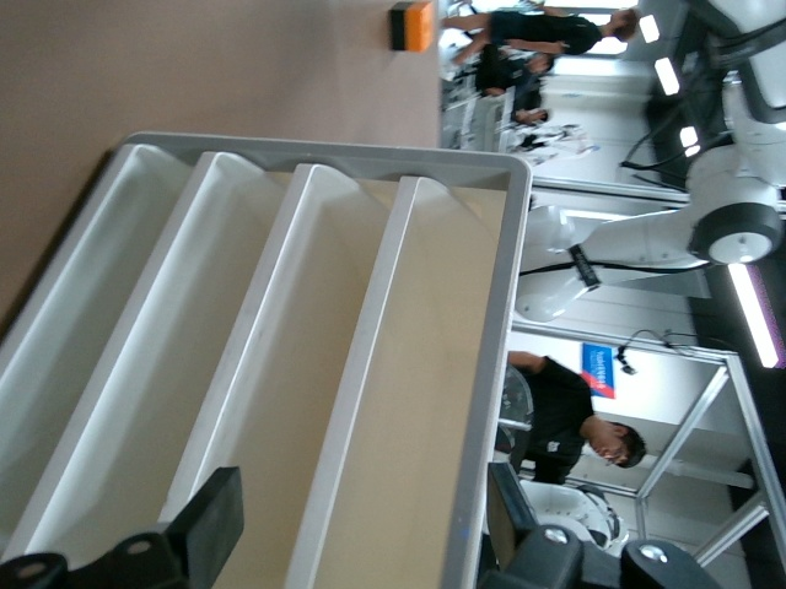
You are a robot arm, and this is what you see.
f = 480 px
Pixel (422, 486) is 25.9 centimetres above the table.
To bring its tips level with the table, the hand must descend 24.8 centimetres.
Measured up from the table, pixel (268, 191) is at 11.7 centimetres.
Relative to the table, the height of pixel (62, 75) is 0.0 centimetres.
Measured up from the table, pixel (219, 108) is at 0.0 centimetres.
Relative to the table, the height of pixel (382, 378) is 22.9 centimetres.
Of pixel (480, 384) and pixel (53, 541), pixel (53, 541) is lower.
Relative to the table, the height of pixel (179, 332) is 9.2 centimetres.
